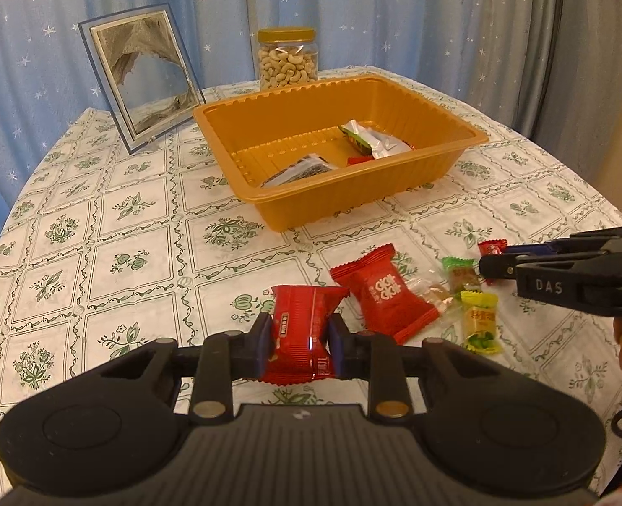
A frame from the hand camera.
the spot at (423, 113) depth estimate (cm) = 34.4
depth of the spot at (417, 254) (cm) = 25.2
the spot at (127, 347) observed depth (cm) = 18.8
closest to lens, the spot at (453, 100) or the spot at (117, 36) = spot at (117, 36)
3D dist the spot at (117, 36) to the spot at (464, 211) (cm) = 50.4
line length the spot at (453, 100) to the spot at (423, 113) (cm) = 24.7
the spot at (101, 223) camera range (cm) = 28.3
